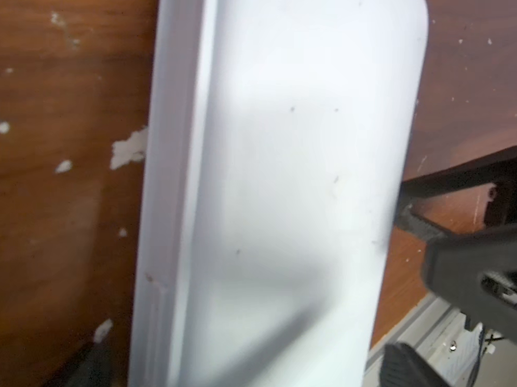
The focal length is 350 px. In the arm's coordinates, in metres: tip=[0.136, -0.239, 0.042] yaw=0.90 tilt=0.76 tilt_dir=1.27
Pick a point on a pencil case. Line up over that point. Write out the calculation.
Pencil case: pixel (282, 139)
Spot straight below the gripper: (242, 340)
Offset right in the picture: about 0.010 m
Offset up in the picture: about 0.052 m
Picture right, in the arm's axes = (cos(yaw), sin(yaw)) = (cos(0.90), sin(0.90)) = (0.622, 0.783)
Picture up, in the arm's axes = (-sin(yaw), cos(yaw)) = (-0.783, 0.622)
Move = offset right * picture right + offset up * picture up = 0.010 * (0.622, 0.783) + 0.052 * (-0.783, 0.622) = (-0.034, 0.040) m
Target = tip + move = (0.136, -0.239) + (-0.034, 0.040) = (0.102, -0.199) m
Distance to move = sqrt((-0.034)^2 + 0.040^2) = 0.052 m
Lined up already (within 0.02 m)? 0.052 >= 0.02, so no
